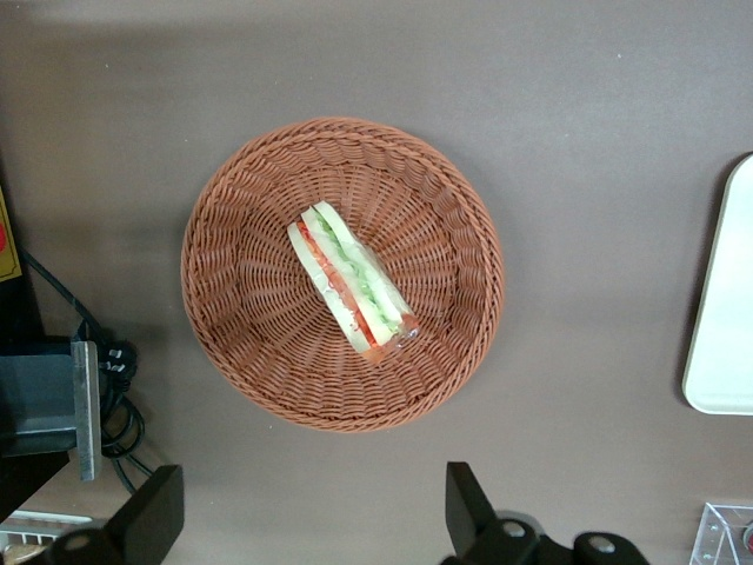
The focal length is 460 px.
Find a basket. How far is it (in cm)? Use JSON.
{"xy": [265, 328], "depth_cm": 47.4}
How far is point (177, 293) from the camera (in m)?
0.48
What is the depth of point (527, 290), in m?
0.46
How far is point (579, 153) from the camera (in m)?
0.42
